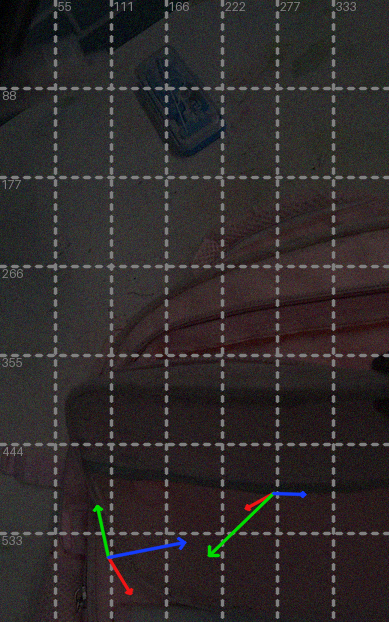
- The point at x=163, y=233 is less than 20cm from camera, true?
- No.
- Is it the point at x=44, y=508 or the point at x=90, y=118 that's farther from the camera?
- The point at x=90, y=118.
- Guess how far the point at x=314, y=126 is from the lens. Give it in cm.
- Approx. 38.9cm.
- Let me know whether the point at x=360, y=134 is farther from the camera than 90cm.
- No.
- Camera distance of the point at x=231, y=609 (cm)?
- Approx. 16.9cm.
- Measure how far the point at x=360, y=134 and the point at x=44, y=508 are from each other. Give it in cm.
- Approx. 42.7cm.
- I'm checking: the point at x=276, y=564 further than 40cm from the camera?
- No.
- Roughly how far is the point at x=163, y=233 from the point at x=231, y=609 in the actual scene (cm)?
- Approx. 32.9cm.
